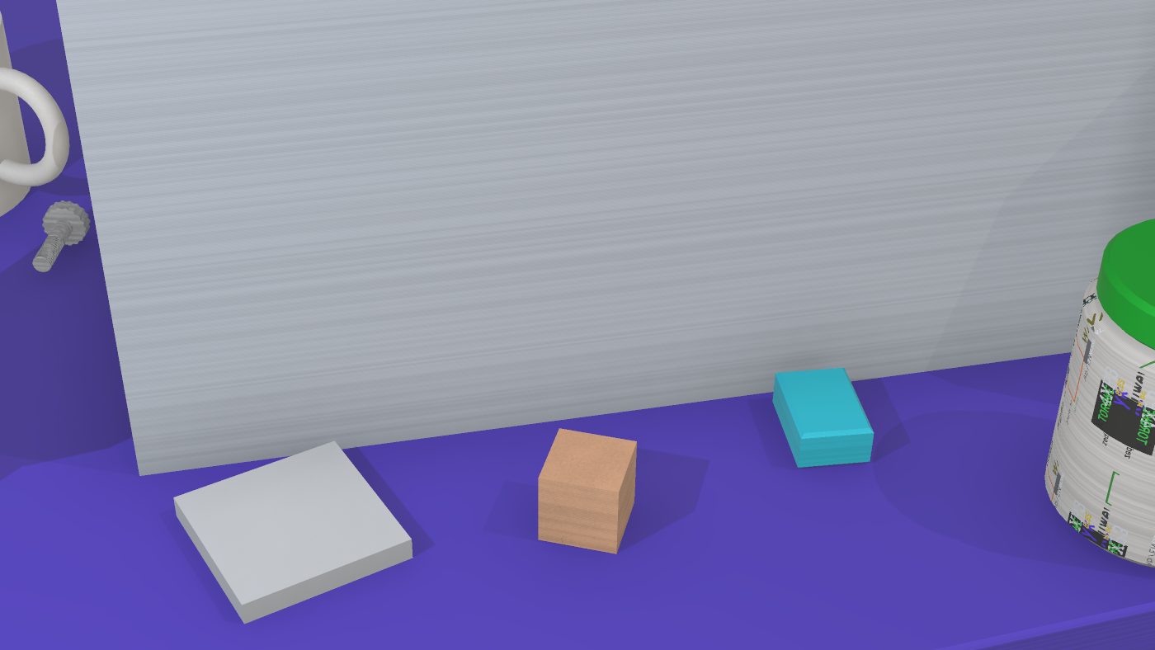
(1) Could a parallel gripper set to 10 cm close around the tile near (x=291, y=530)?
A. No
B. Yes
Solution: B. Yes
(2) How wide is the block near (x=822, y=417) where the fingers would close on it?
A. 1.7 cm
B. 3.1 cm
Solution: B. 3.1 cm
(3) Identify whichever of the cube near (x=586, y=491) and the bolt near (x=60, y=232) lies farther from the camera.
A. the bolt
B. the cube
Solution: A. the bolt
